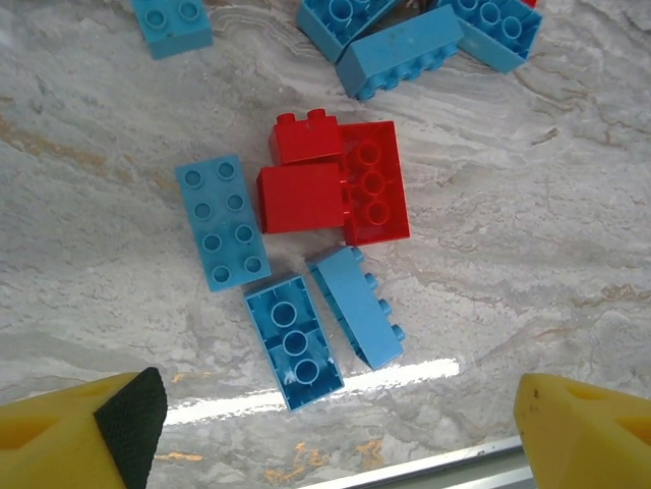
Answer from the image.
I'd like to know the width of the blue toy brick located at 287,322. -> Something like 3.0 centimetres.
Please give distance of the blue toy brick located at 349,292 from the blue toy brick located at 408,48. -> I'd say 13.0 centimetres.
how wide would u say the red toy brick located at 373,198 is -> Something like 3.1 centimetres.
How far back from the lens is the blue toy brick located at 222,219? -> Somewhere near 19.8 centimetres.
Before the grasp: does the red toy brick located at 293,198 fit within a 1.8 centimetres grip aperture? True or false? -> false
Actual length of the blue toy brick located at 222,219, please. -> I make the blue toy brick located at 222,219 about 6.2 centimetres.
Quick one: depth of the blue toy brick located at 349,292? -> It's roughly 20.0 centimetres from the lens.
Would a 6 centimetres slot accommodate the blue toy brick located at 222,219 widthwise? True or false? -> true
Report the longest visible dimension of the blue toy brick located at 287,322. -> 6.3 centimetres end to end.
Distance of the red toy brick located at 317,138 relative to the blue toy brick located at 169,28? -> ~8.8 centimetres
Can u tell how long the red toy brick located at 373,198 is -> It's about 6.3 centimetres long.
